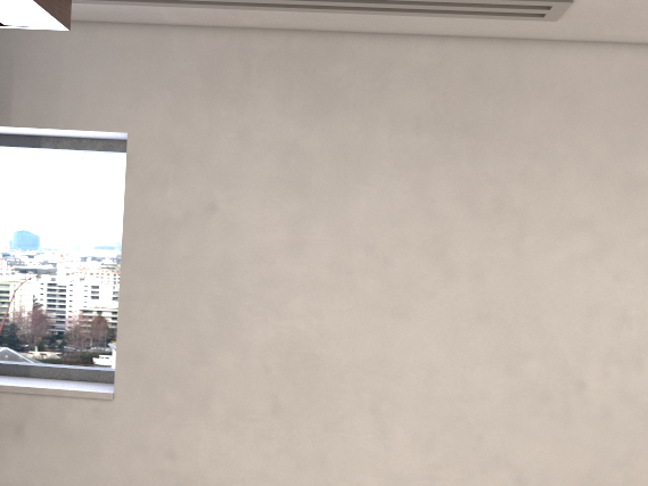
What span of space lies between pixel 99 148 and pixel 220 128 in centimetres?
84

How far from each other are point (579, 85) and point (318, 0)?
4.99ft

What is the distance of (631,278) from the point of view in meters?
5.39

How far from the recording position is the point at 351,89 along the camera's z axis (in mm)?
5434

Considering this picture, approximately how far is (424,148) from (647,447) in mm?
1960

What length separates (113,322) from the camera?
5868 mm

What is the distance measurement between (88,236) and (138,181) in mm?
643

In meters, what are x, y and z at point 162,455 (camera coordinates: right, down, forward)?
(-0.88, 1.16, 5.42)

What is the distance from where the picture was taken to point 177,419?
5428 mm

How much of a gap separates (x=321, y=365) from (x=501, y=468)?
1.10 metres

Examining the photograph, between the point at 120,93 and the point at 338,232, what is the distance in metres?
1.40

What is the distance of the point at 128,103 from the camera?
215 inches

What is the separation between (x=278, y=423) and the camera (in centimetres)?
541

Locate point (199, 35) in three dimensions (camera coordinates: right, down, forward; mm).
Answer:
(-668, -1111, 5457)

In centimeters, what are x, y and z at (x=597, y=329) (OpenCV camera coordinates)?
(143, 46, 539)

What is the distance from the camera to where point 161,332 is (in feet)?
17.8

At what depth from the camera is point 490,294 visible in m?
5.40

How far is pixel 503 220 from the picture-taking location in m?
5.41
